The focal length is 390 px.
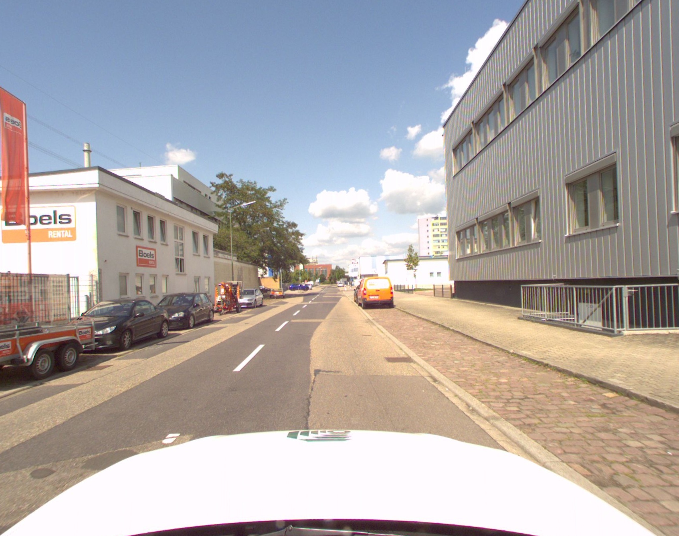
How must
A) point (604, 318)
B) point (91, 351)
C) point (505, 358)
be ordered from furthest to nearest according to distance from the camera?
point (604, 318), point (91, 351), point (505, 358)

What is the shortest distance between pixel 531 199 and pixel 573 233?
2885mm

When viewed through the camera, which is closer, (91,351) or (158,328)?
(91,351)

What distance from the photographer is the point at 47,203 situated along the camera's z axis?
49.2 ft

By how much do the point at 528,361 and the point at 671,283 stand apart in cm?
395

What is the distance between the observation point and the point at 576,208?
12.3m

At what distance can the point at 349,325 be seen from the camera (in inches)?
577

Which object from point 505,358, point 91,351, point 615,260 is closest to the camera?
point 505,358

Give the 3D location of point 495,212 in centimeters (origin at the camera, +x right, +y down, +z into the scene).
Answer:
(679, -240, 1783)

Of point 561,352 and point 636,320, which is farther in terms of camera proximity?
point 636,320

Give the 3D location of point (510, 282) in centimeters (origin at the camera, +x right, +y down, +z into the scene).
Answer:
(722, 65, 1719)

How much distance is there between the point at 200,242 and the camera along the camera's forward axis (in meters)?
26.8

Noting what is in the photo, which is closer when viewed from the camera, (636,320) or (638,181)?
(636,320)

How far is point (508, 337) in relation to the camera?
31.7 ft

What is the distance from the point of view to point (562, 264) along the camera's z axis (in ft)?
42.0

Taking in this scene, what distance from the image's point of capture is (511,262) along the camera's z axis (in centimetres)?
1650

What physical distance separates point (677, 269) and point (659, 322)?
5.01 ft

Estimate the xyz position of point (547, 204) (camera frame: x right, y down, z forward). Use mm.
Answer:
(6868, -2078, 13581)

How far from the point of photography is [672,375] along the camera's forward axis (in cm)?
568

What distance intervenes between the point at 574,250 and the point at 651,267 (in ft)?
9.53

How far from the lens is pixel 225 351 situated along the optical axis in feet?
31.2

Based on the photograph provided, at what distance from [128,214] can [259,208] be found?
26810mm

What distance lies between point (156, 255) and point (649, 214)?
1999 centimetres
